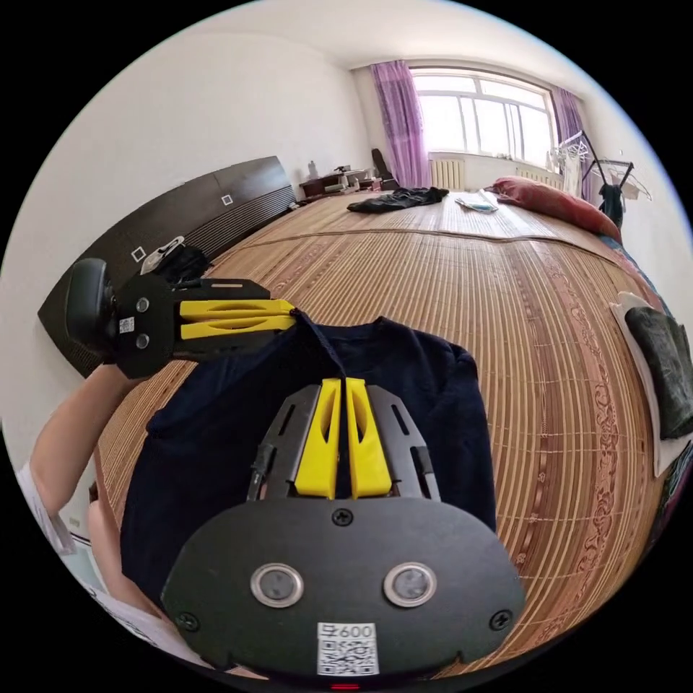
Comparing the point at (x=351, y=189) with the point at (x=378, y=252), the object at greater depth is the point at (x=351, y=189).
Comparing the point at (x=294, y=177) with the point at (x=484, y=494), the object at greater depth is the point at (x=294, y=177).
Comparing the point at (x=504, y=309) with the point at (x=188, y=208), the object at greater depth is the point at (x=188, y=208).
